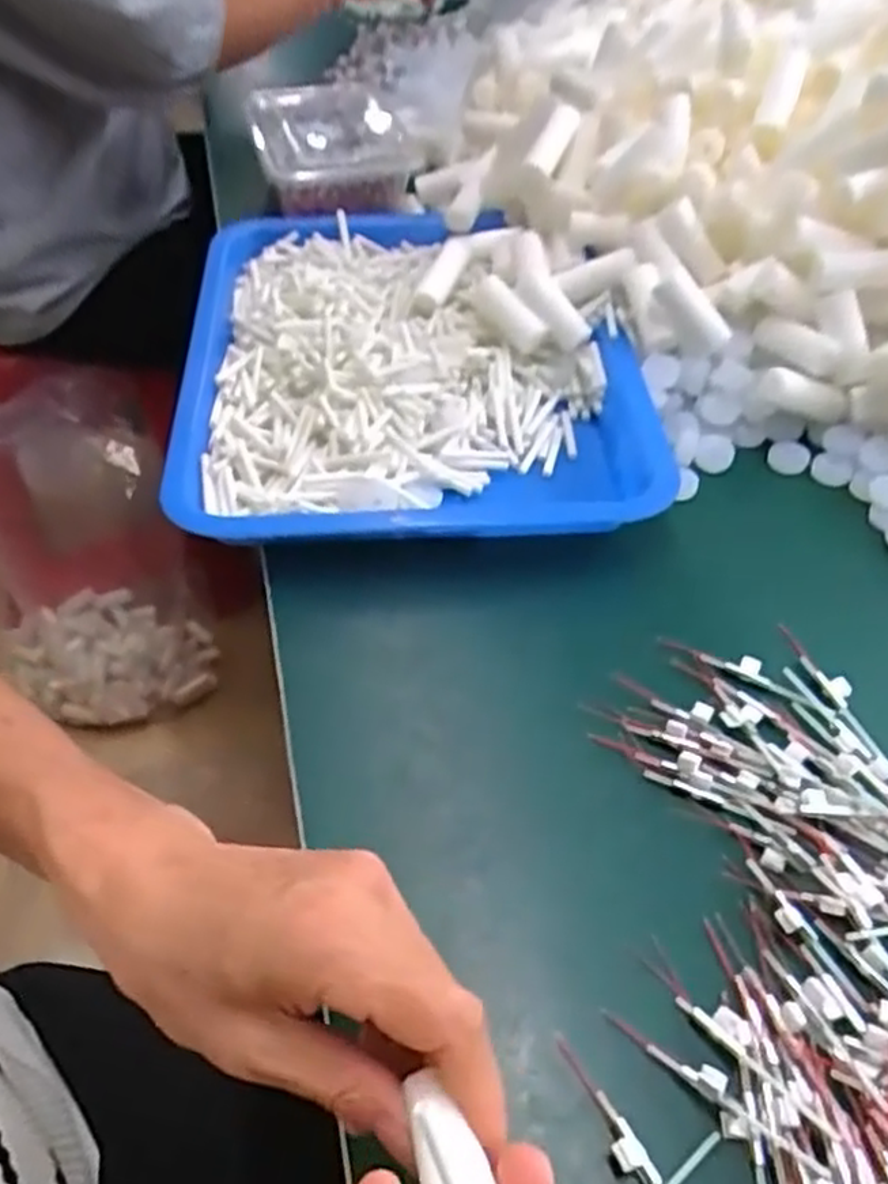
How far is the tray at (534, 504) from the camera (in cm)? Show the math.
Opposite edges: (159, 491), (681, 478)
Physical size ≈ 32.3 cm
Apparent size = sqrt((681 - 159)^2 + (491 - 478)^2) = 522 px
Focal length ≈ 890 px
Distance = focal length * physical size / apparent size = 890 * 32.3 / 522 = 55.1 cm
